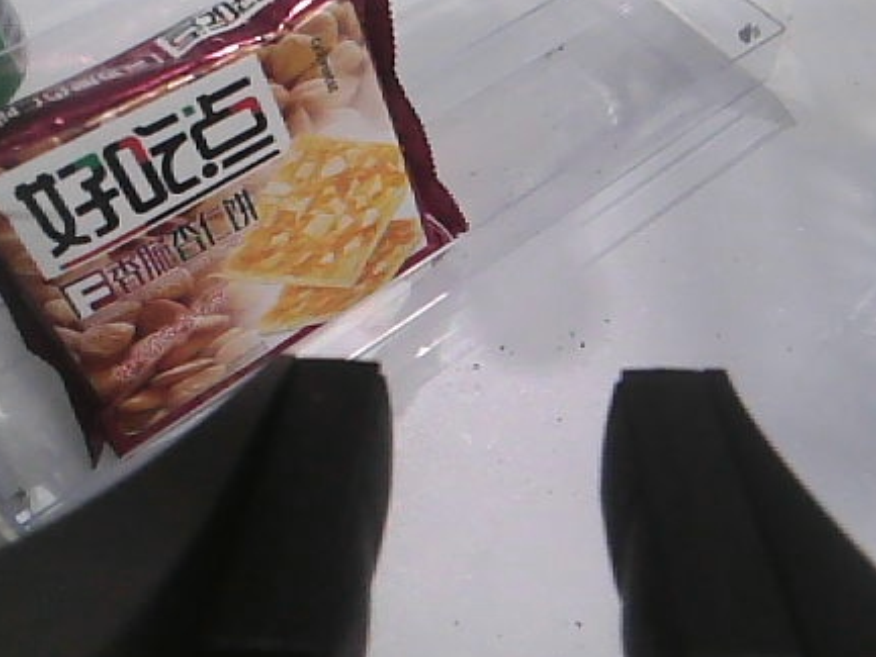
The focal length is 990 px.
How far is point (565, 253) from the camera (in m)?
0.394
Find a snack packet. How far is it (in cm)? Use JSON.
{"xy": [177, 207], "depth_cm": 29.0}
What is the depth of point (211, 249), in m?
0.303
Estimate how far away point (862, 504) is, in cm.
33.5
